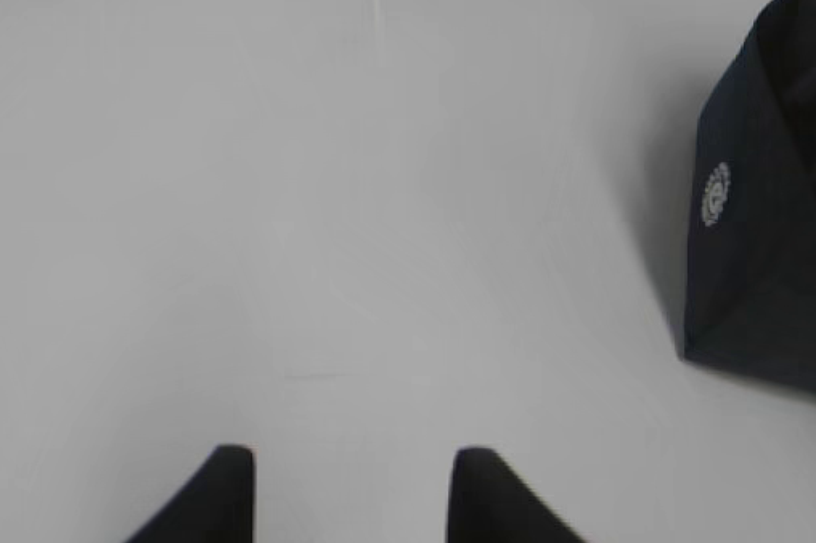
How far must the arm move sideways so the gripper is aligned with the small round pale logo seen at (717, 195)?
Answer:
About 195 millimetres to the right, I think.
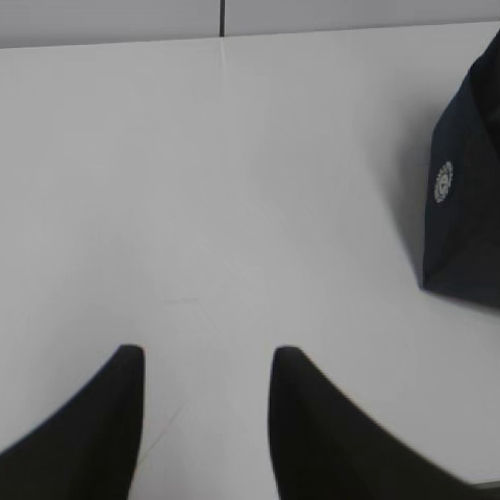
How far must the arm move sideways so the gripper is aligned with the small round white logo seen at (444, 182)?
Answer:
About 196 millimetres to the right, I think.
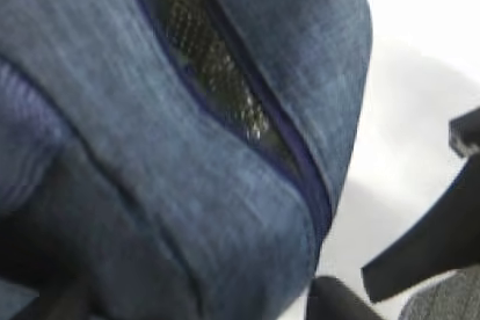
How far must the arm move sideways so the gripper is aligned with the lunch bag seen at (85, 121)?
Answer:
About 22 millimetres to the left, I think.
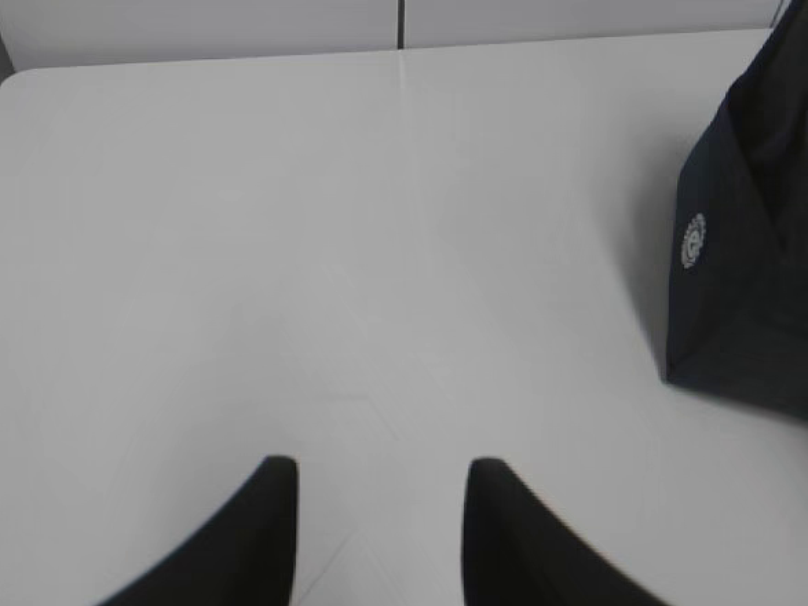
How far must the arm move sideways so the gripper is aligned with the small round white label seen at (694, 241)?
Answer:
About 196 millimetres to the right, I think.
